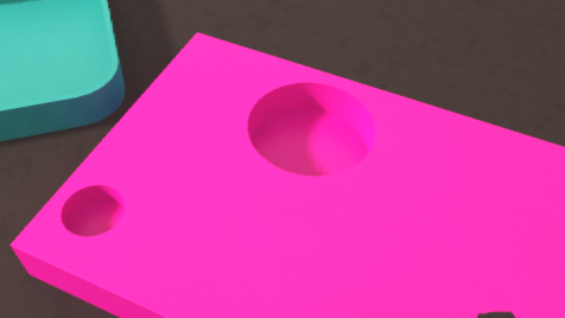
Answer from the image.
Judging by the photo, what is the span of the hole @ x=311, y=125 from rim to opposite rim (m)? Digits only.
0.049
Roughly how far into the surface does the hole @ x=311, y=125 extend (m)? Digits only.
0.015
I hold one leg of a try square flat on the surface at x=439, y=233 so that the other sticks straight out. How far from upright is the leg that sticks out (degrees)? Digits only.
0
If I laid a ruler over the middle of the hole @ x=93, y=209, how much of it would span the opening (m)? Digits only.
0.021
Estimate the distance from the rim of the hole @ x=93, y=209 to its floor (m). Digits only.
0.009
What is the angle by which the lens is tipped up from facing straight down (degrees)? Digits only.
40
